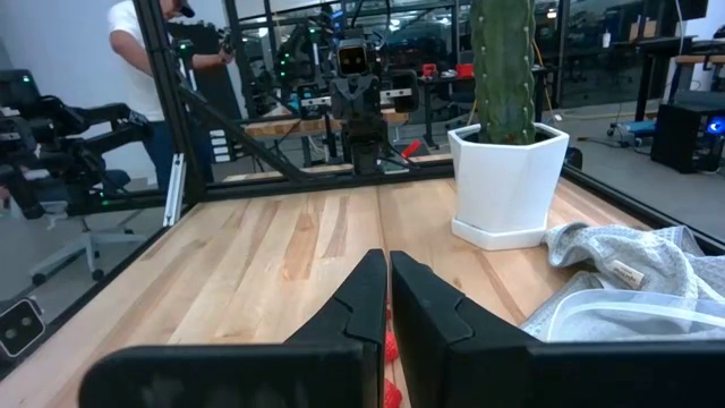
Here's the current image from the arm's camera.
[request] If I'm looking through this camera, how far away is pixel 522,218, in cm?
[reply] That's 45.2 cm.
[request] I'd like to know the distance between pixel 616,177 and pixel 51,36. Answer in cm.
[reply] Around 476.0 cm, point to point.
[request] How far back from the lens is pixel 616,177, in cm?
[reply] 300.3 cm from the camera.
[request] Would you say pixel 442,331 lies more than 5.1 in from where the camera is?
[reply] No
